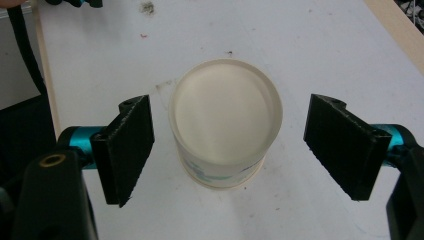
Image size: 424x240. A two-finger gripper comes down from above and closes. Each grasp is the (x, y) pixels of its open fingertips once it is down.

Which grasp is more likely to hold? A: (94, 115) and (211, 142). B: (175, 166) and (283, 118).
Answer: B

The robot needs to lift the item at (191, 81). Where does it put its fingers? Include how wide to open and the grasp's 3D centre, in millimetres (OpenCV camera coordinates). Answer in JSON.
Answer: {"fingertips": [[165, 113], [283, 135]], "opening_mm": 90, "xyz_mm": [9, 3, 163]}

